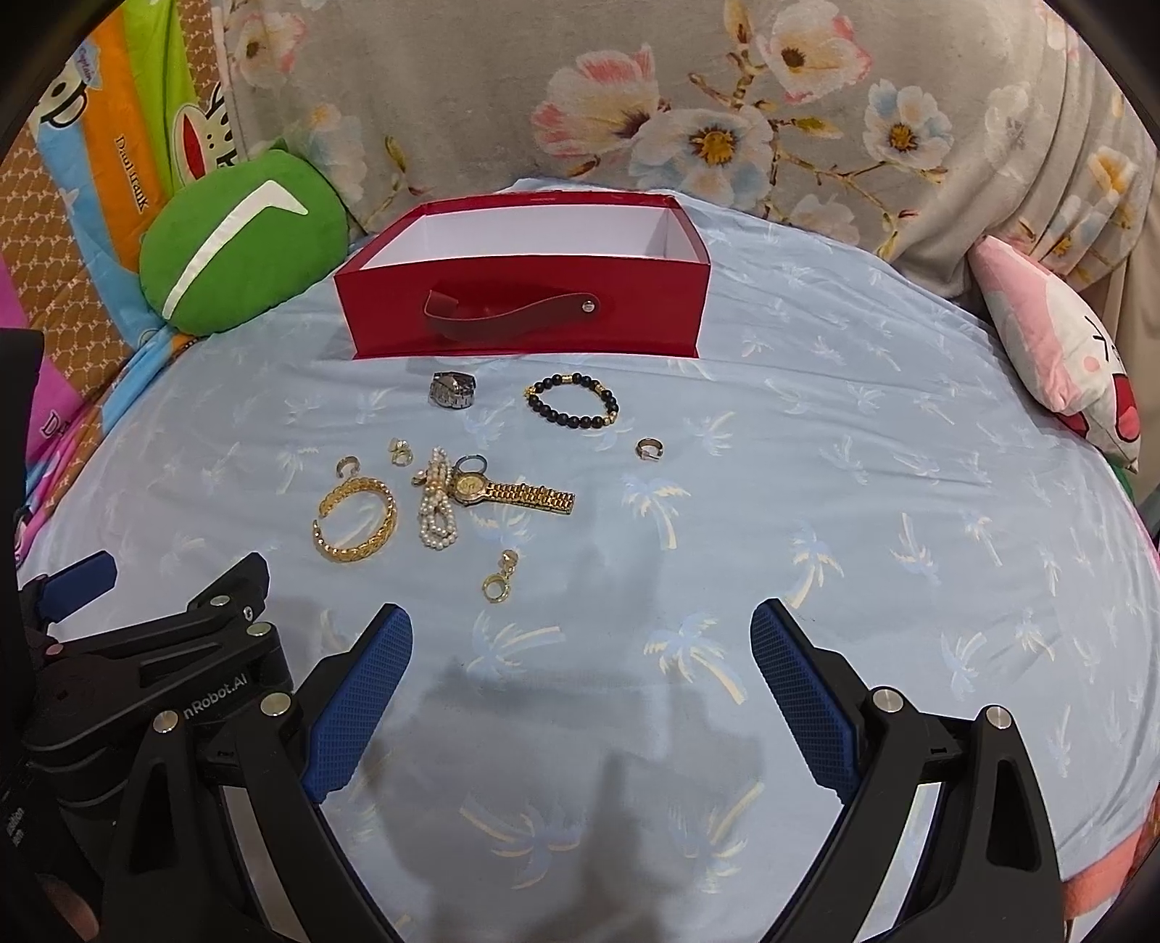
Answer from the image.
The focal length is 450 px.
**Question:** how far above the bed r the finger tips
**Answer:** Approximately 0.083 metres.

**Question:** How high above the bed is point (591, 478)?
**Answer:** Approximately 0.000 metres.

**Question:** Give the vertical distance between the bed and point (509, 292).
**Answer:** Approximately 0.060 metres.

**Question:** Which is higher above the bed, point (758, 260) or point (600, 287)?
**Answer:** Point (600, 287).

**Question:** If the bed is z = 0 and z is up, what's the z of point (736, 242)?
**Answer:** Approximately 0.038 metres.

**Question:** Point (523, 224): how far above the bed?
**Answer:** Approximately 0.058 metres.

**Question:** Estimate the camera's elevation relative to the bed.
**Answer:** Approximately 0.203 metres.

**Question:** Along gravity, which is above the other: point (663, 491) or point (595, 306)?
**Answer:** Point (595, 306).

